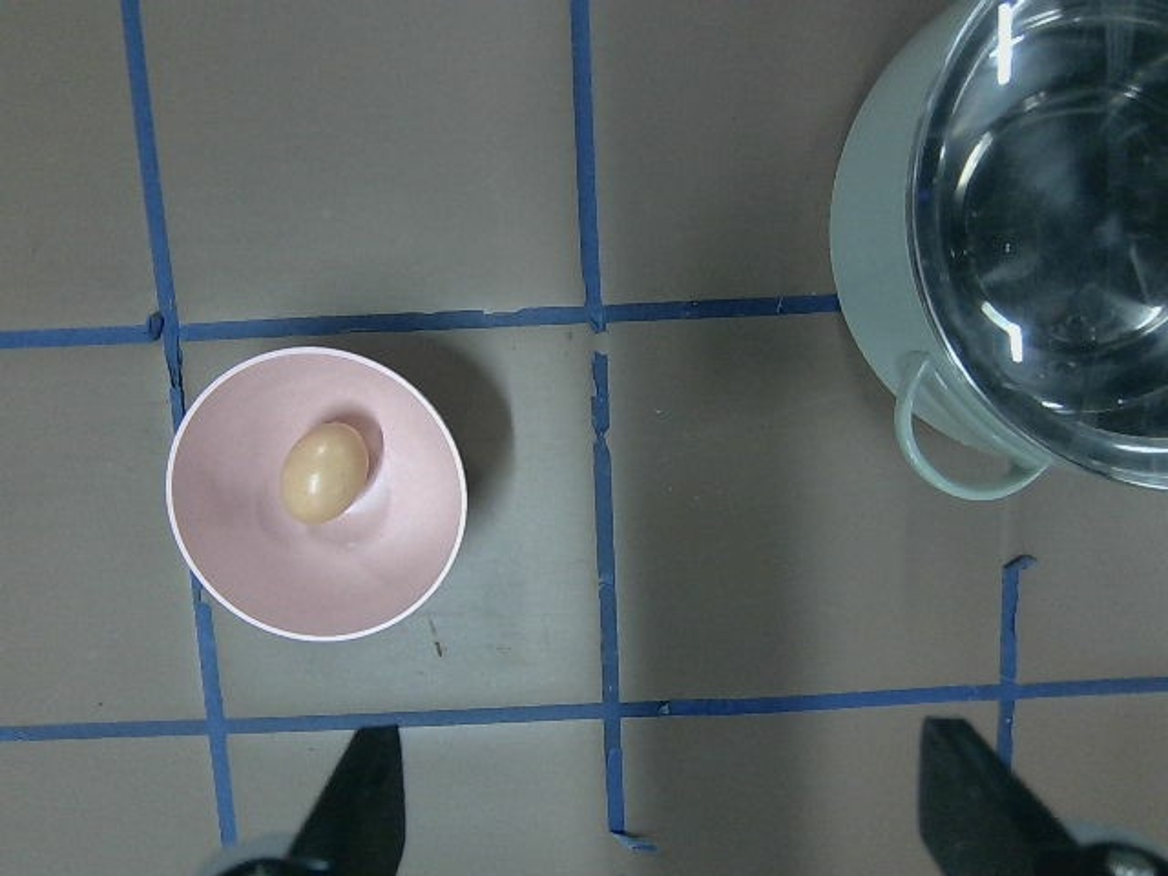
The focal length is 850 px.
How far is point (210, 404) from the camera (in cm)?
41.7
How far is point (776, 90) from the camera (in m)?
0.455
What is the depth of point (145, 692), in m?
0.509
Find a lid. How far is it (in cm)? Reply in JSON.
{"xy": [1041, 163], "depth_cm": 42.1}
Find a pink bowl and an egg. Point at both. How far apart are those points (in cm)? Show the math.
Pink bowl: pixel (347, 575), depth ≈ 47.2 cm
Egg: pixel (325, 464), depth ≈ 44.7 cm
Offset in the image plane ≈ 6.3 cm
Depth offset = 47.2 − 44.7 = 2.5 cm
Distance = √(offset in the image plane² + depth offset²) = √(6.3² + 2.5²) = 6.8 cm
